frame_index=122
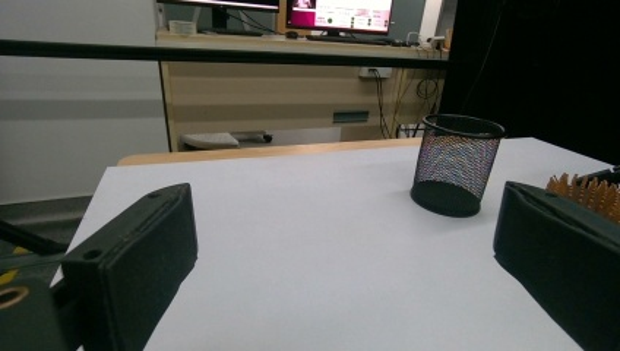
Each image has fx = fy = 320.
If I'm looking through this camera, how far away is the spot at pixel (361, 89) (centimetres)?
roughly 163.0 centimeters
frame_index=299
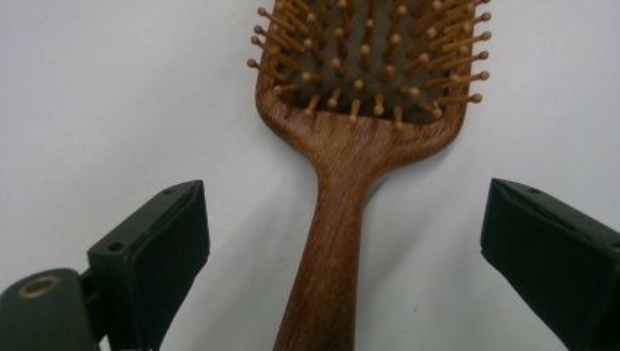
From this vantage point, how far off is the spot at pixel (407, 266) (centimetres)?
roughly 12.3 centimeters
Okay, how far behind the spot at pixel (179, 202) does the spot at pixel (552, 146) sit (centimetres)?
roughly 5.3 centimeters
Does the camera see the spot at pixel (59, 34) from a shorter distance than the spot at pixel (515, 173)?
nope
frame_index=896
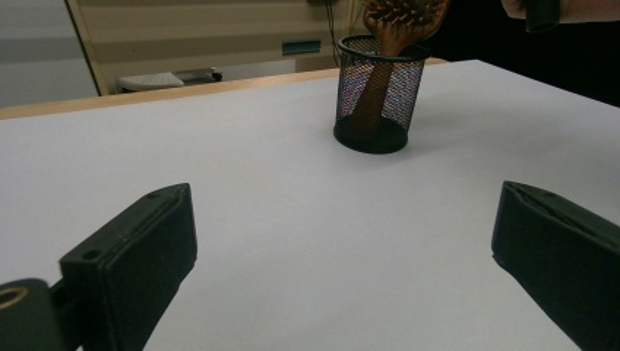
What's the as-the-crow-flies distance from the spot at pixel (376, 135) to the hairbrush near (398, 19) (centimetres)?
roughly 11.2 centimeters
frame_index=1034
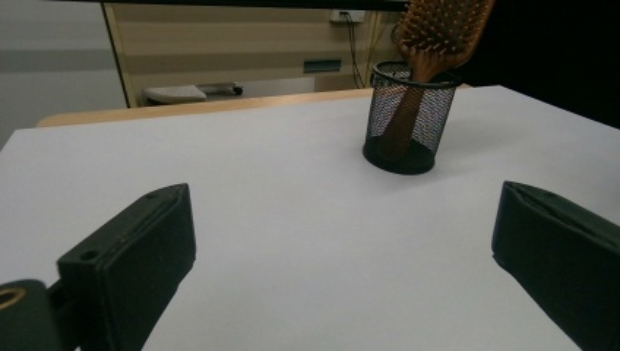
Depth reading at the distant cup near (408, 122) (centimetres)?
roughly 31.4 centimeters
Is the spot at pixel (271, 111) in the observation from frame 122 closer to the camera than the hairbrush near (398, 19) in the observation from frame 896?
nope
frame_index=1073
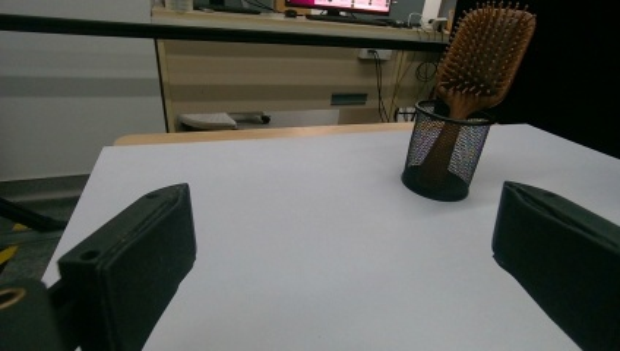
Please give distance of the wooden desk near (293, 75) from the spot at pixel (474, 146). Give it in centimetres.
roughly 126.9 centimeters
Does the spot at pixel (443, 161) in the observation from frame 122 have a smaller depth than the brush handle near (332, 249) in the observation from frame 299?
nope
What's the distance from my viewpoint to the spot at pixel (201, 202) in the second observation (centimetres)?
roughly 8.6 centimeters
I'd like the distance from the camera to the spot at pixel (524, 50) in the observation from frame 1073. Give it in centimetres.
roughly 35.2 centimeters
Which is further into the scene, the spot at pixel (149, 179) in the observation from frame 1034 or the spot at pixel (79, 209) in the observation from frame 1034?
the spot at pixel (149, 179) in the observation from frame 1034
